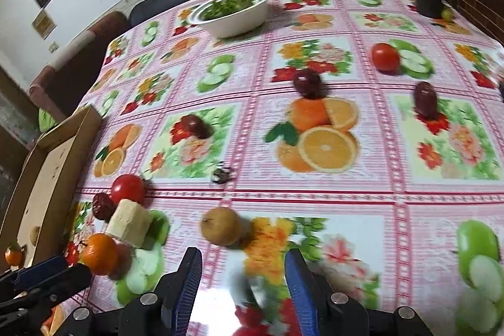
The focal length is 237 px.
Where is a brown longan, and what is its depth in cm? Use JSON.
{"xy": [221, 226], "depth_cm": 14.0}
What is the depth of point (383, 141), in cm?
15.4
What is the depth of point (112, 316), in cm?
7.0
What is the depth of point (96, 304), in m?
0.166
